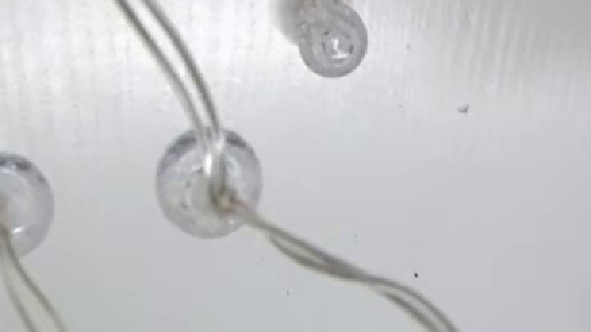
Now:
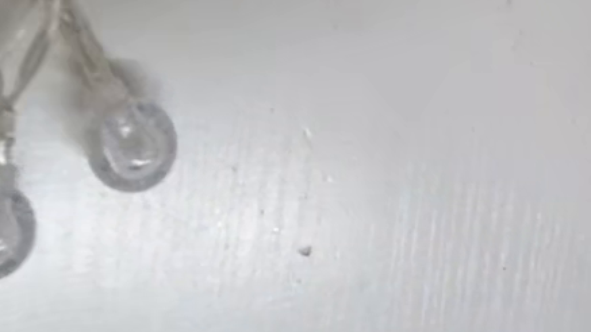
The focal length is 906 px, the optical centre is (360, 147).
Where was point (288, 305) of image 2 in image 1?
[448, 151]
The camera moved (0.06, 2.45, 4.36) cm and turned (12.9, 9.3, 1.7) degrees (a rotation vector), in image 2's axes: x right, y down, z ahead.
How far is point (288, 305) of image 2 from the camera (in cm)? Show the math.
Same point in image 1: (448, 151)
Lens distortion: small, but non-square pixels can throw off triangulation
Estimated depth ≈ 20.6 cm
